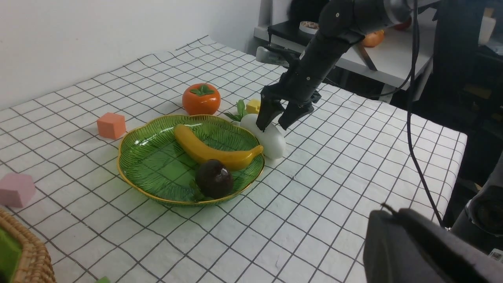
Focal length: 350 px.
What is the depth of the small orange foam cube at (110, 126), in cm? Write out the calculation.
Physical size ≈ 4.8 cm
Opposite edges: (109, 138), (113, 113)
Size in pixels = √((113 - 109)² + (138 - 113)²) = 25 px
Distance from the camera = focal length × physical size / size in pixels = 350 × 4.8 / 25 = 67.2 cm
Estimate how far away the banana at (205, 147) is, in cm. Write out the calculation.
Physical size ≈ 14.7 cm
Opposite edges: (177, 140), (252, 160)
Size in pixels = √((252 - 177)² + (160 - 140)²) = 78 px
Distance from the camera = focal length × physical size / size in pixels = 350 × 14.7 / 78 = 66.0 cm
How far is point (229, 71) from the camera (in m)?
1.036
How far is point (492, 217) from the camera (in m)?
0.454
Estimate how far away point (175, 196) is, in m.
0.577
